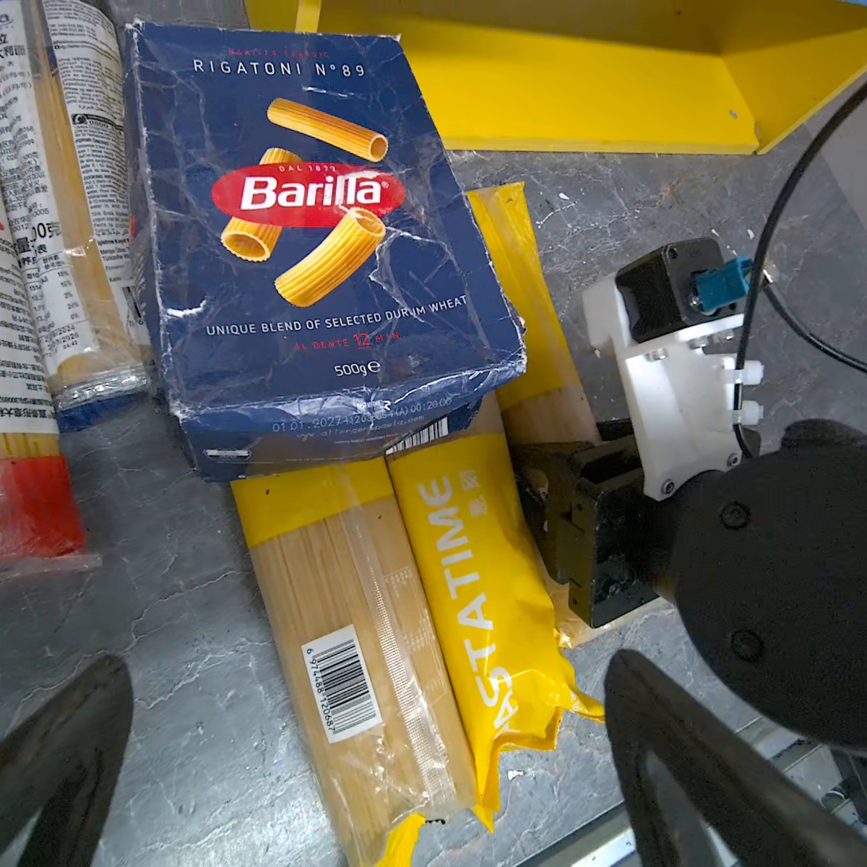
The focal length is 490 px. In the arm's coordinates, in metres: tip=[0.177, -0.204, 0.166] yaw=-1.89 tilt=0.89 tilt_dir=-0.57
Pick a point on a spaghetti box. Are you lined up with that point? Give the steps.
Spaghetti box: pixel (339, 323)
Where the gripper would land, going straight down: (274, 652)
Error right in the image: about 0.009 m
Error up in the image: about 0.118 m
Image right, in the arm's axes = (cos(yaw), sin(yaw)) = (cos(-1.89), sin(-1.89)) = (-0.314, -0.949)
Image up, in the arm's axes = (-sin(yaw), cos(yaw)) = (0.949, -0.314)
Move = error right * image right + error up * image up = 0.009 * (-0.314, -0.949) + 0.118 * (0.949, -0.314) = (0.109, -0.046) m
New position = tip + move = (0.177, -0.204) + (0.109, -0.046) = (0.286, -0.250) m
Distance to move = sqrt(0.109^2 + (-0.046)^2) = 0.118 m
Lined up (within 0.02 m)? 0.118 >= 0.02, so no
